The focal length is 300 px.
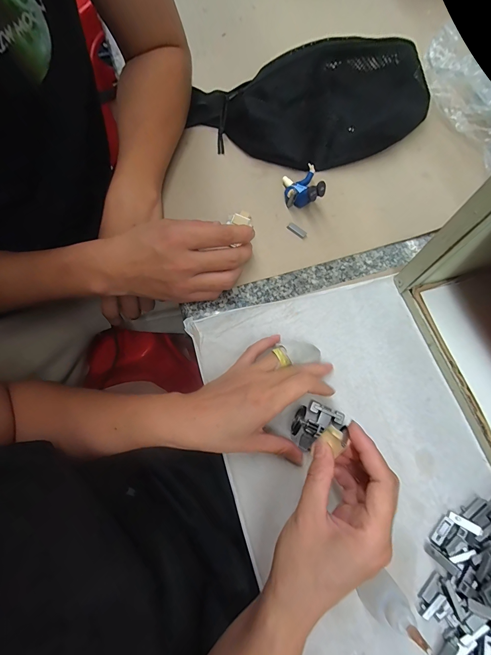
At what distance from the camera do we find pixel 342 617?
235 mm

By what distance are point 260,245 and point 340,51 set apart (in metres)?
0.244

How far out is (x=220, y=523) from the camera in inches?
12.68

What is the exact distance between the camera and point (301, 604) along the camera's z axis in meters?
0.179

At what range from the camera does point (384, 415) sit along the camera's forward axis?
11.41 inches

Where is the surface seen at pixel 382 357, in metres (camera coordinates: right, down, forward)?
(0.141, 0.030, 0.308)

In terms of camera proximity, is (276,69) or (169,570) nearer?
(169,570)

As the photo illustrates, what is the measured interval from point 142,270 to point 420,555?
352 mm

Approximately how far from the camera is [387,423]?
0.942 ft

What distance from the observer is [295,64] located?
1.137 ft

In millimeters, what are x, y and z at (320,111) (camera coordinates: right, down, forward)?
(91, -261, 364)

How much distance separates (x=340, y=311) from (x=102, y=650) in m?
0.311

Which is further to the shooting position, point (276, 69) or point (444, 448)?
point (276, 69)

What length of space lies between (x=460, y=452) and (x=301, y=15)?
69.6 centimetres

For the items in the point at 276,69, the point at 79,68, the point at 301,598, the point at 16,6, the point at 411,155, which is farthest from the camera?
the point at 411,155

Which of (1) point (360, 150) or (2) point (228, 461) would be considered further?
(1) point (360, 150)

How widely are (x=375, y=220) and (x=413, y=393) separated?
20.3cm

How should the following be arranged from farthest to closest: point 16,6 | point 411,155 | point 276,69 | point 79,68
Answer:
1. point 411,155
2. point 276,69
3. point 79,68
4. point 16,6

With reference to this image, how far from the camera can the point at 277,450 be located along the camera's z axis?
0.260 meters

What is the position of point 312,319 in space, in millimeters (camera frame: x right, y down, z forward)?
(72, -9, 322)

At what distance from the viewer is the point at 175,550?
1.013ft

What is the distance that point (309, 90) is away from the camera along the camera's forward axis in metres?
0.356

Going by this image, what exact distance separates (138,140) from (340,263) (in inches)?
10.15
